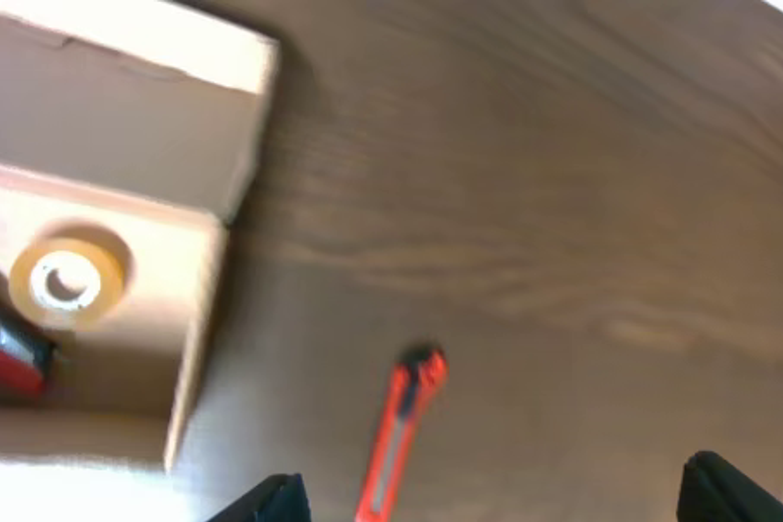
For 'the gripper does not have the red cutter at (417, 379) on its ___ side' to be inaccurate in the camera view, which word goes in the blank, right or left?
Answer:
left
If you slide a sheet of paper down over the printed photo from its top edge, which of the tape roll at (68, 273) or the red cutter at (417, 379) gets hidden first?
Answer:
the tape roll
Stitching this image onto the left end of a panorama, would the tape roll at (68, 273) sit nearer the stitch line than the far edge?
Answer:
no
